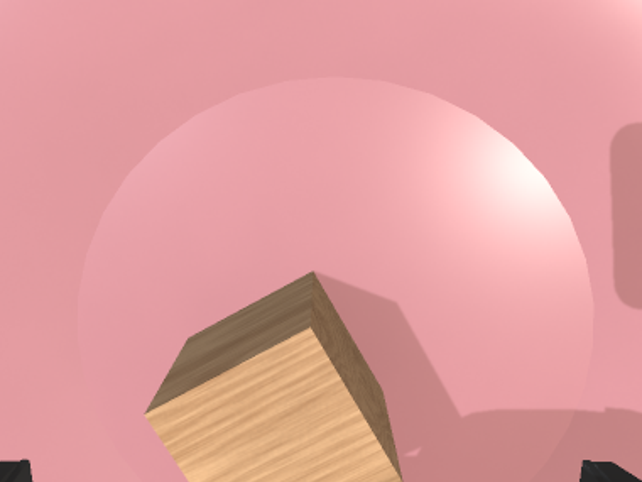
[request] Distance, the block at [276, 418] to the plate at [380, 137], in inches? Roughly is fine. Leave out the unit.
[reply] 3
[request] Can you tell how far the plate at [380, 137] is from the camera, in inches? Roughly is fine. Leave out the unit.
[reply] 5
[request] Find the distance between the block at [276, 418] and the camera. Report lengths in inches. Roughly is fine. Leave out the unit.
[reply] 4
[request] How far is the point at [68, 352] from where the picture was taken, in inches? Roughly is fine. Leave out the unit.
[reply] 6
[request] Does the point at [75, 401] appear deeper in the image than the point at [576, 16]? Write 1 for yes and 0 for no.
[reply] 1
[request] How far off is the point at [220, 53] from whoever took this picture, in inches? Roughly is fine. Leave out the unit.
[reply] 5
